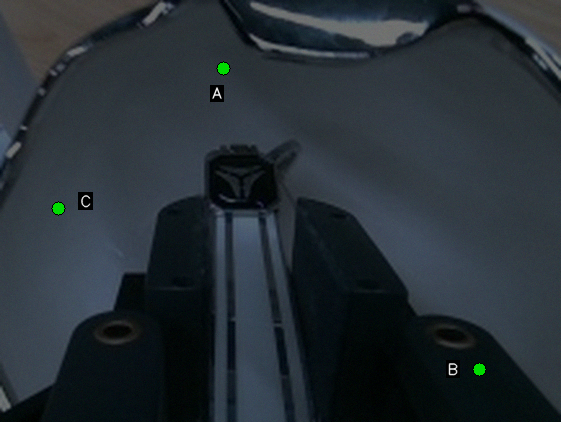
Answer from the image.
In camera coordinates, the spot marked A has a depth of 4.8 inches.
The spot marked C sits 5.4 inches from the camera.
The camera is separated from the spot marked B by 2.7 inches.
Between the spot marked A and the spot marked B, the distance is 3.2 inches.
